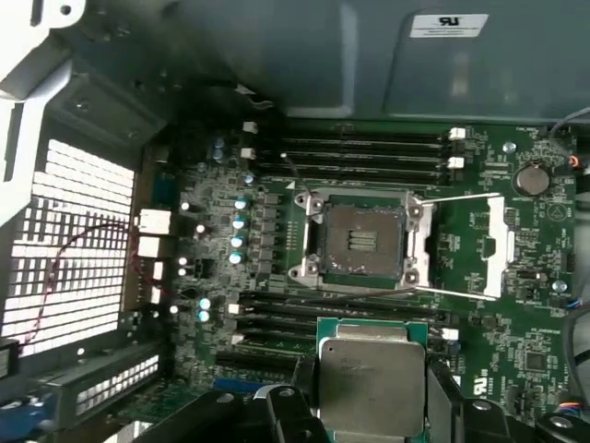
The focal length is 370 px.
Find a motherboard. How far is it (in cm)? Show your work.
Position in the image: (437, 226)
Edge pixels: (172, 270), (571, 272)
Span in the image = sqrt((571 - 172)^2 + (272 - 270)^2) = 399 px
Physical span ≈ 27.9 cm
Distance = focal length * physical span / span in the image = 370 * 27.9 / 399 = 25.9 cm
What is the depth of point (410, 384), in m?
0.132
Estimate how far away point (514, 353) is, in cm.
24.1
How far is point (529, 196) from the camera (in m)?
0.246
